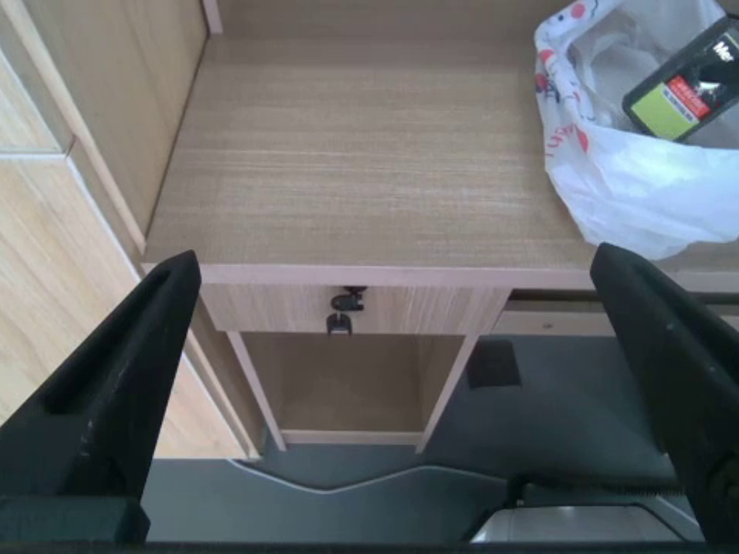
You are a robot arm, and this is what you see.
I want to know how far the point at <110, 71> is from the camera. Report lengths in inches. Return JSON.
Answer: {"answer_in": 14.0}
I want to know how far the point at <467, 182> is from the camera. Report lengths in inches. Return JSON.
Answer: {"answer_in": 18.6}
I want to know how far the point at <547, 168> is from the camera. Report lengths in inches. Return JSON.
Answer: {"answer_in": 17.3}
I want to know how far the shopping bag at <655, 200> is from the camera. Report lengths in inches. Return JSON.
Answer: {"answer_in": 15.4}
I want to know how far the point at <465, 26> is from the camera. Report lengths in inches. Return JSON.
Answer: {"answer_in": 24.4}
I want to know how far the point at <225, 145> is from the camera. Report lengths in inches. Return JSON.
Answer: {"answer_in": 19.0}
